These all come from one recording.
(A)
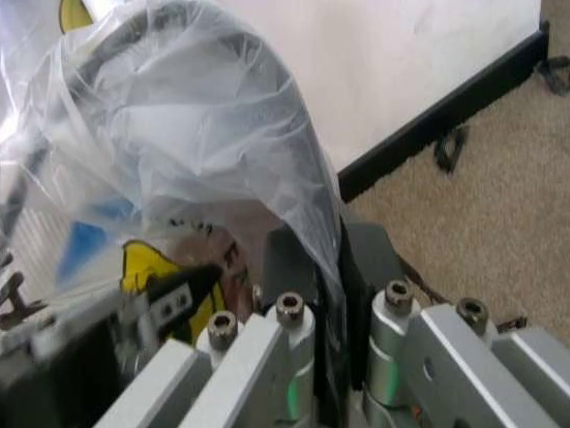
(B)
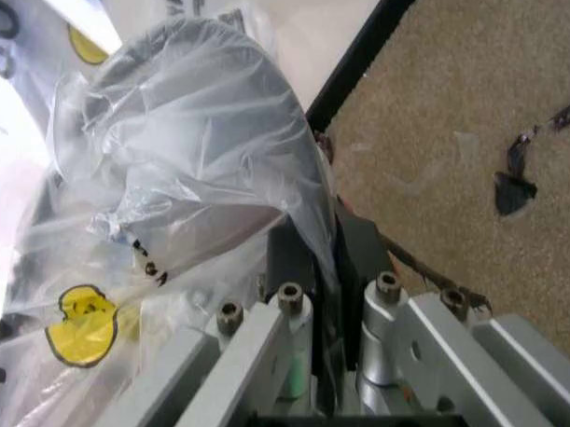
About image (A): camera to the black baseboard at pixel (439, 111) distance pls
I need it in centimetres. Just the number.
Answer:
52.6
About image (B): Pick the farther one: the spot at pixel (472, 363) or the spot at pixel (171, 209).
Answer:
spot at pixel (171, 209)
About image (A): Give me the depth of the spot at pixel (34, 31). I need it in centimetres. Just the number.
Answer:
30.5
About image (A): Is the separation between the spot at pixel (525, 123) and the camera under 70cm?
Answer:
yes
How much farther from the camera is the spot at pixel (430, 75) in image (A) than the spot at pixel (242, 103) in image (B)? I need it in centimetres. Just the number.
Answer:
37.1
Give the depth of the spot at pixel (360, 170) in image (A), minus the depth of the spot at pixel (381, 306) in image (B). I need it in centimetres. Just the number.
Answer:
45.8
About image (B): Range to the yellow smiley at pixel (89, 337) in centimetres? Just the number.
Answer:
14.3
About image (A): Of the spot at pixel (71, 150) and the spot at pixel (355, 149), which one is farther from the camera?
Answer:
spot at pixel (355, 149)
